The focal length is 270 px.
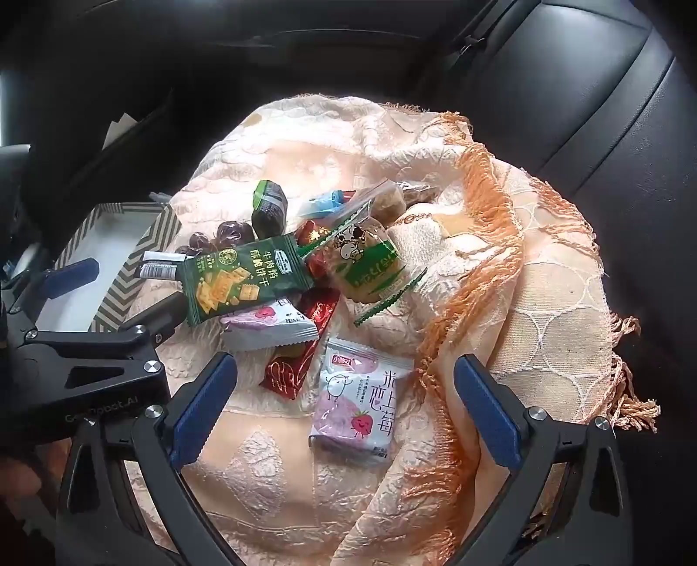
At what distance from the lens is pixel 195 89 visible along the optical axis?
50.4 centimetres

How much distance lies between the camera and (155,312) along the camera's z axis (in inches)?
4.33

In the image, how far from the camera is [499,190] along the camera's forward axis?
0.554 feet

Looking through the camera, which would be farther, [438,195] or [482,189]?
[438,195]

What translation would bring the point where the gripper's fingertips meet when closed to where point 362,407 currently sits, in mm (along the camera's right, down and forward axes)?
(9, 42, 28)

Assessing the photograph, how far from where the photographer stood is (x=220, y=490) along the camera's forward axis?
0.13 meters

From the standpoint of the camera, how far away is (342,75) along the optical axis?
1.627 ft

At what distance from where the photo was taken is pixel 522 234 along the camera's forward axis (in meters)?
0.13

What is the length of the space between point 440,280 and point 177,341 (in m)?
0.20

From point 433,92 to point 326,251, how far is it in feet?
1.82

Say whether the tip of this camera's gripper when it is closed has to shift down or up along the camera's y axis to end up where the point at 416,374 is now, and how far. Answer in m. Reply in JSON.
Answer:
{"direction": "down", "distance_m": 0.027}

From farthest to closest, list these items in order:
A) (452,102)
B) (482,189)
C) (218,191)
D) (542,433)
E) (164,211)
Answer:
(452,102) > (218,191) > (164,211) > (482,189) > (542,433)

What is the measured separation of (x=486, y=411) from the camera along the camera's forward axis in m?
0.08

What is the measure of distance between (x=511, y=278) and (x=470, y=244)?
0.05 metres

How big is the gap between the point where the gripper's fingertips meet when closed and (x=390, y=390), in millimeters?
55

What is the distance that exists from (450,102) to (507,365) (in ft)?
1.85

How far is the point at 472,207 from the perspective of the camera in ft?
0.67

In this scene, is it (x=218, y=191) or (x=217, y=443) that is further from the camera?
(x=218, y=191)

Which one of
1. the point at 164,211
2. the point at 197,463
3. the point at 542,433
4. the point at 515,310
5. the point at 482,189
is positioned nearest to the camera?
the point at 542,433

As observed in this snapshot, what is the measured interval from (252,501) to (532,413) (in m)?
0.17

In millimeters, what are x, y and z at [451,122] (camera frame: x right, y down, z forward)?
(159, -245, 328)

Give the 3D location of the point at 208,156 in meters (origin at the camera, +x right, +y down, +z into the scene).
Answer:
(-0.218, -0.204, 0.350)

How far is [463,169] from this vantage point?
228mm

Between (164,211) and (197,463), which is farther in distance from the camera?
(164,211)

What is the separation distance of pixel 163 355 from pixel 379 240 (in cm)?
19.0

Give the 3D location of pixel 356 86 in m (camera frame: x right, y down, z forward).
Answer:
(0.026, -0.478, 0.517)

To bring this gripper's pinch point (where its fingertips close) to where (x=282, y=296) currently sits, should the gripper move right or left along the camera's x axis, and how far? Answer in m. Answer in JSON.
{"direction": "left", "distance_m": 0.046}
